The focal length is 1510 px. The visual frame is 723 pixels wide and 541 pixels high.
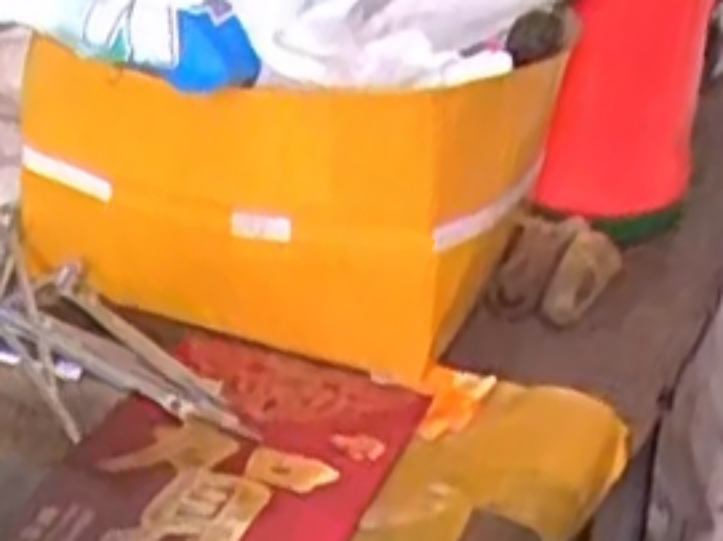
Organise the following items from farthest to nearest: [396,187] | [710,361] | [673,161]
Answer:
1. [710,361]
2. [673,161]
3. [396,187]

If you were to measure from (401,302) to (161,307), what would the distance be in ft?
0.279

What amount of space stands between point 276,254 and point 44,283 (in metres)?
0.096

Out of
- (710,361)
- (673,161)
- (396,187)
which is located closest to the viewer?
(396,187)

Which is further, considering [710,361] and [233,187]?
[710,361]

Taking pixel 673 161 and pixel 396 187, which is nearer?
pixel 396 187

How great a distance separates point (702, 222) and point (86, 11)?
11.01 inches

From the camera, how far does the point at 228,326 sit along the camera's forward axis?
1.658ft

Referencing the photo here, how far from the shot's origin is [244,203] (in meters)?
0.471

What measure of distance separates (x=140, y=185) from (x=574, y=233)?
0.534 ft

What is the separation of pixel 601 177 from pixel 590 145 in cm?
2.0

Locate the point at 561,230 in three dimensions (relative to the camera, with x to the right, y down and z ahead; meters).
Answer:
(0.072, -0.015, 0.549)

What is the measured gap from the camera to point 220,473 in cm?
43.8

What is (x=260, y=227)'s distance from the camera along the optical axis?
1.546 feet

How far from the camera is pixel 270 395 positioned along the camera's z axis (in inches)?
18.42

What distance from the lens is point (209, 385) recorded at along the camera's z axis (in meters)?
0.470

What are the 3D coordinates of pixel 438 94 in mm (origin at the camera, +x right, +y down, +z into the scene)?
(23, -52, 449)

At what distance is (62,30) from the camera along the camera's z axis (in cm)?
44.5

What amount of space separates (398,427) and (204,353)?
2.81 inches

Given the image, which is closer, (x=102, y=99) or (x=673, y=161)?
(x=102, y=99)

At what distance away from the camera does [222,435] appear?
0.450 m

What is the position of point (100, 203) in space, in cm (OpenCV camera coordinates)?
(-8.6, -2.2, 49.3)

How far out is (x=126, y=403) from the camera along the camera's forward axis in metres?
0.461
